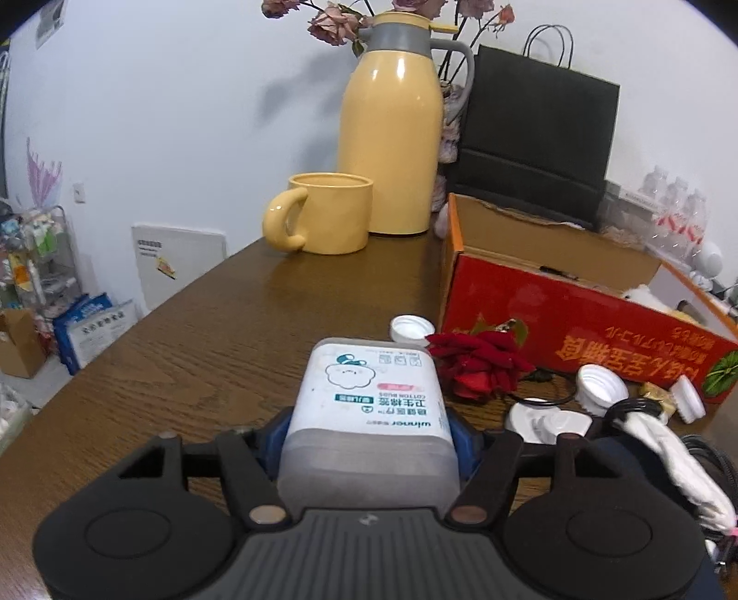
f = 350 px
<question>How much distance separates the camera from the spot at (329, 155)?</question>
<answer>about 25.8in</answer>
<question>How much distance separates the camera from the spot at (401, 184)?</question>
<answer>about 15.7in</answer>
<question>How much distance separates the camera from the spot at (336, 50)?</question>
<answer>about 20.6in</answer>
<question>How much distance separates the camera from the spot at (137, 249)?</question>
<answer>about 37.1in</answer>
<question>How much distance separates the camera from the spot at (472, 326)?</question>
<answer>about 8.7in</answer>
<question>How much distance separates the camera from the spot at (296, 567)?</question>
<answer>about 1.8in</answer>
